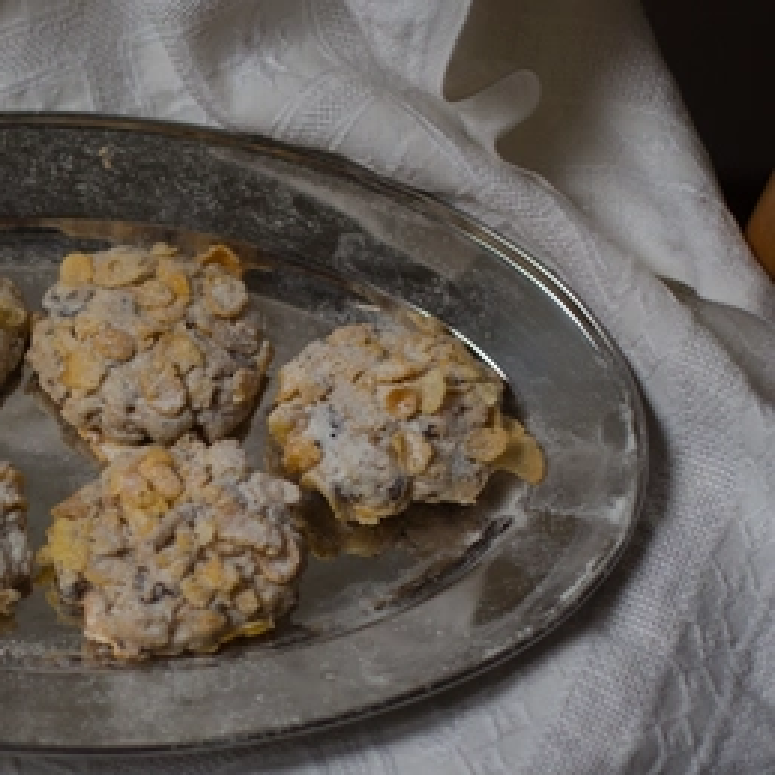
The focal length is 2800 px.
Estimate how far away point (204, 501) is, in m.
0.673
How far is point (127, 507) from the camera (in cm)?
67.2
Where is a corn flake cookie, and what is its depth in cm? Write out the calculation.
Location: (393, 420)
Edges: (273, 408), (537, 444)
Span in pixels = √((537 - 273)² + (444 - 408)²) = 266 px
Real span ≈ 6.6 cm
Depth = focal length · real span / span in pixels = 2800 · 6.6 / 266 = 69.5 cm
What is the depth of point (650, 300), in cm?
72.8
